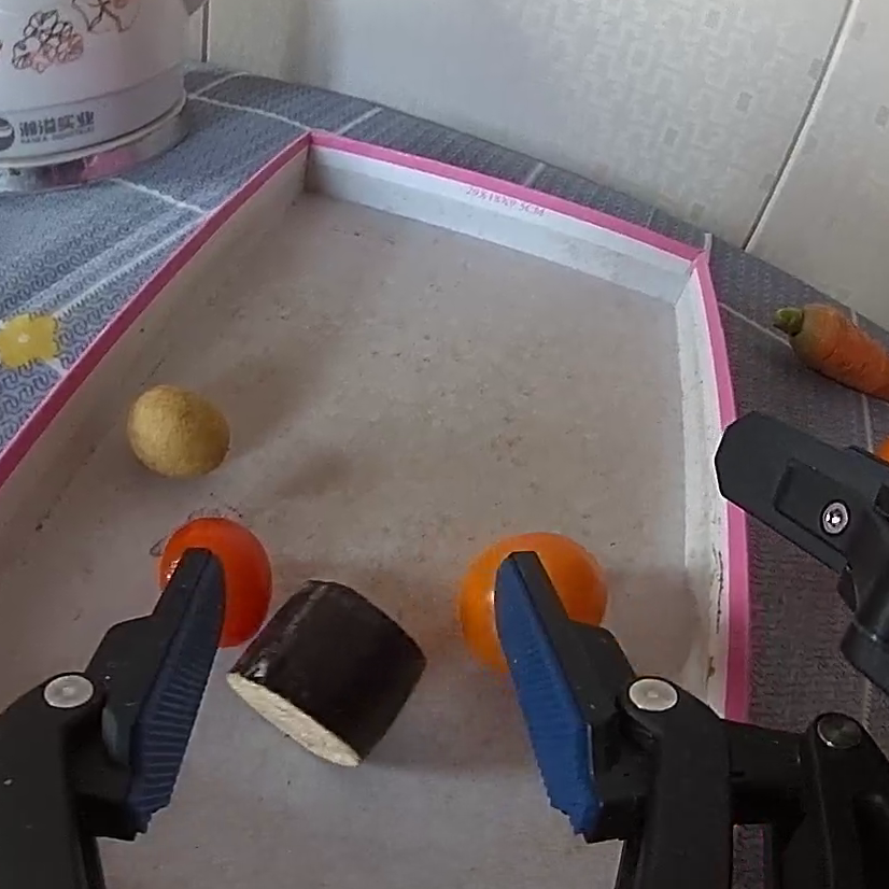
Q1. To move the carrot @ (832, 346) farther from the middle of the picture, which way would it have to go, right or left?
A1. Right

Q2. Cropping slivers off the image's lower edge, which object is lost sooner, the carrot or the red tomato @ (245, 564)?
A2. The red tomato

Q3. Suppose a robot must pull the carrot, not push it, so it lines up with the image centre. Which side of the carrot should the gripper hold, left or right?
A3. Left

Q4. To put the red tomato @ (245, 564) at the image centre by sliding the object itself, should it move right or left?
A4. Right

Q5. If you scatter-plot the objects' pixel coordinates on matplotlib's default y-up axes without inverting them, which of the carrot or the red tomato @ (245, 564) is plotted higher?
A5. The red tomato

